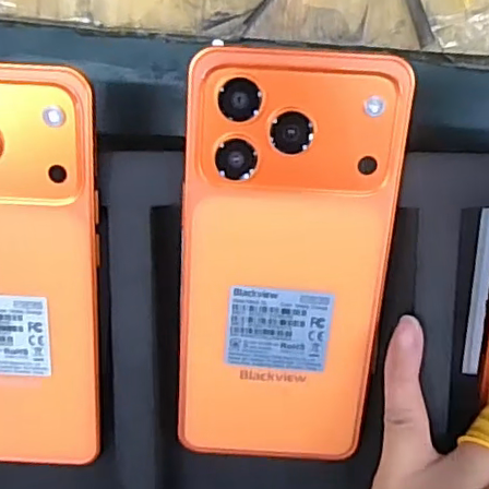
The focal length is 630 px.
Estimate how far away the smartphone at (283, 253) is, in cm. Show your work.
Edge pixels: (303, 49), (282, 457)
Real span across the line of sight ≈ 15.4 cm
Span in the image = √((303 − 282)² + (457 − 49)²) = 409 px
Depth = focal length × real span / span in the image = 630 × 15.4 / 409 = 23.7 cm
